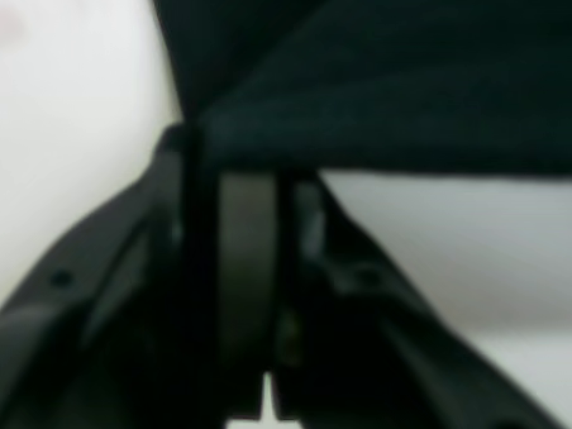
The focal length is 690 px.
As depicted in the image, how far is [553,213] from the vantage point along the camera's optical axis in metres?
0.199

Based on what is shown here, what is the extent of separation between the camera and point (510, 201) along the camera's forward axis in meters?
0.203

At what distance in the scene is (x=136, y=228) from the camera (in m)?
0.097

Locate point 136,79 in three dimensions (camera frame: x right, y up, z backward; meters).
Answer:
(-0.062, 0.056, -0.278)

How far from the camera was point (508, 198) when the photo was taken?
0.666ft

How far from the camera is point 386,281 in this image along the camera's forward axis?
8.9 centimetres

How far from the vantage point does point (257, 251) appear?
97 millimetres

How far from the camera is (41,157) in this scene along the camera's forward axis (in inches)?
11.56

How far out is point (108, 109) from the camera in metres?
0.282

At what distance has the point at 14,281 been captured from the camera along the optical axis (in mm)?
288
